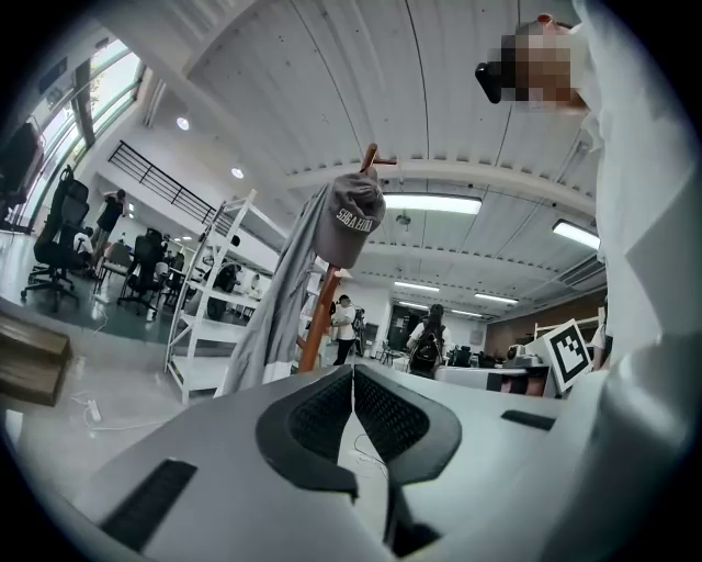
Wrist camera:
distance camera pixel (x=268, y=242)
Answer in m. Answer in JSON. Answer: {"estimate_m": 2.12}
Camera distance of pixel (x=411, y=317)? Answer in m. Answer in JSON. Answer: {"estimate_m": 5.54}
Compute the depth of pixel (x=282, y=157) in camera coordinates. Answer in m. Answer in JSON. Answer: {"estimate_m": 1.85}
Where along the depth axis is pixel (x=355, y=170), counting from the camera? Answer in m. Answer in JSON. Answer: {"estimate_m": 1.75}
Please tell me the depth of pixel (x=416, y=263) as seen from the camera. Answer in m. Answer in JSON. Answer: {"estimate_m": 4.00}
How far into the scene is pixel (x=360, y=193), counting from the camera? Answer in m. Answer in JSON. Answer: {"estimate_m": 0.32}
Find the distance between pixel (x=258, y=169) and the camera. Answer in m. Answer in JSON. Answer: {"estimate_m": 1.88}
